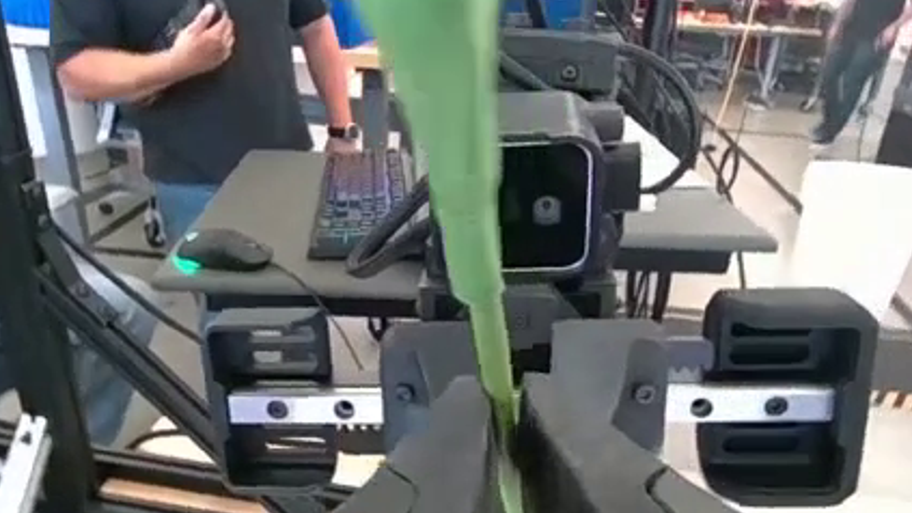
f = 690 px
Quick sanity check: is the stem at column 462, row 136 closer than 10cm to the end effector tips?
Yes.

